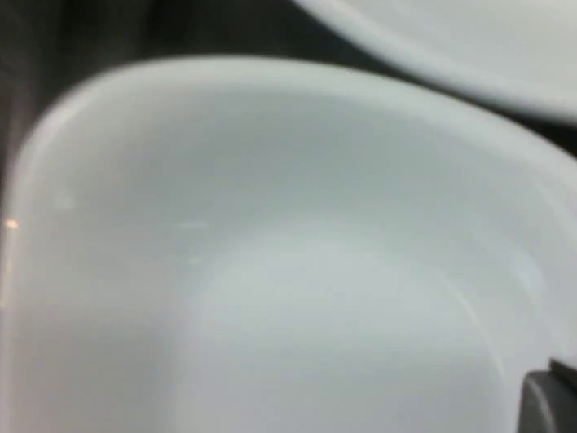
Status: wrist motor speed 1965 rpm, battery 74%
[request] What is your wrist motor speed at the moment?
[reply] My wrist motor speed is 1965 rpm.
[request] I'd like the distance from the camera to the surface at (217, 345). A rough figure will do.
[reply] The surface at (217, 345) sits about 15 cm away.
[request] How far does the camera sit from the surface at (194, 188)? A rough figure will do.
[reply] The camera is 15 cm from the surface at (194, 188).
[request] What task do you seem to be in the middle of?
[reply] I seem to be reaching toward or into a dish, though the exact task isn't clear from this view.
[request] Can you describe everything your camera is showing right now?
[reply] A pale, glossy dish with rounded corners and no visible contents fills most of the view. Part of another white item shows at the top right against a dark background, and a dark piece, probably part of my gripper, is at the bottom right. The picture is rather blurry.
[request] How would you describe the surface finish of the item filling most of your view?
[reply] Smooth and glossy, with faint reflections
